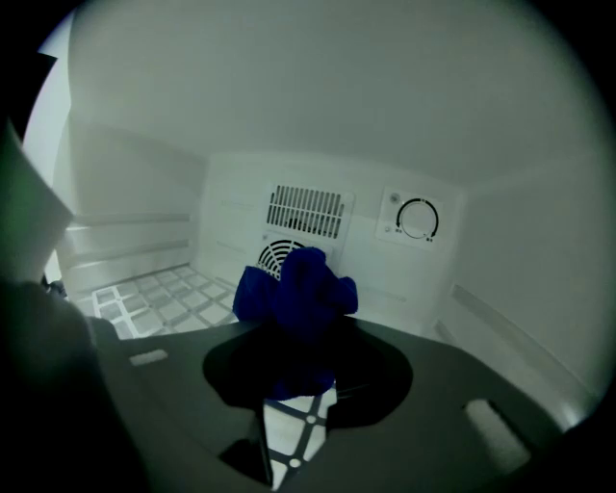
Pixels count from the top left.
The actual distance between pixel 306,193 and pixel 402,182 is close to 0.100 metres.
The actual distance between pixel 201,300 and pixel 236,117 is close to 0.197 metres.
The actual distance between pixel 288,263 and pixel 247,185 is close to 0.136 metres.
